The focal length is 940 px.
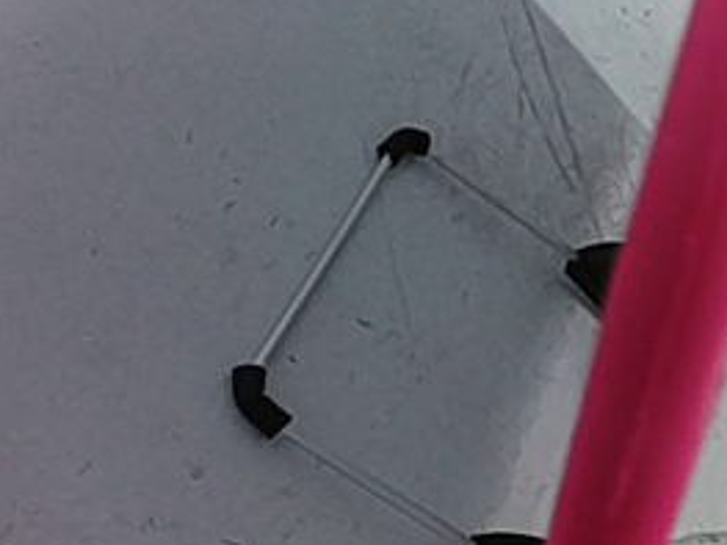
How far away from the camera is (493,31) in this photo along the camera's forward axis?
0.47m

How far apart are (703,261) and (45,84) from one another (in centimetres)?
31.3

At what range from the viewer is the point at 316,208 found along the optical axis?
1.194 feet

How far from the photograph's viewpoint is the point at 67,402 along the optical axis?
28.0 cm

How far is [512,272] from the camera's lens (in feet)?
1.34

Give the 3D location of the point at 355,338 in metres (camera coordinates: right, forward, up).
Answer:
(-0.003, 0.350, -0.024)

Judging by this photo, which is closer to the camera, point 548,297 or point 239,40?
point 239,40

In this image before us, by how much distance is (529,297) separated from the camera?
0.41m

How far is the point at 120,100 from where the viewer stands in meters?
0.33

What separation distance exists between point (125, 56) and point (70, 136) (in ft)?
0.14

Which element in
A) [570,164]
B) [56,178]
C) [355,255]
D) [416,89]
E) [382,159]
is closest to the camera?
[56,178]

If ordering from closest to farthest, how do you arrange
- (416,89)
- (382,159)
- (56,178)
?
1. (56,178)
2. (382,159)
3. (416,89)

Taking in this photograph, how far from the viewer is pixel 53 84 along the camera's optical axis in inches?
12.58

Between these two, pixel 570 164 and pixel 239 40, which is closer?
pixel 239 40

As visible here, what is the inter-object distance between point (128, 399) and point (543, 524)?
0.556 ft

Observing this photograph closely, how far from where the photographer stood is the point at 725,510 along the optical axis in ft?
1.39

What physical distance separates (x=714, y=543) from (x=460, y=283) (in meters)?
0.24

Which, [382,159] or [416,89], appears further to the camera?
[416,89]

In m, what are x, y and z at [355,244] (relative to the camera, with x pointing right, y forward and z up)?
(-0.003, 0.367, 0.011)

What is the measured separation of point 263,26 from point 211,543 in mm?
211

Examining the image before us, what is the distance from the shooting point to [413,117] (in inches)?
16.31

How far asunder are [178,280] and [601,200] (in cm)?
23.8

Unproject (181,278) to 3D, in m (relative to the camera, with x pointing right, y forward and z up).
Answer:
(-0.063, 0.320, -0.002)
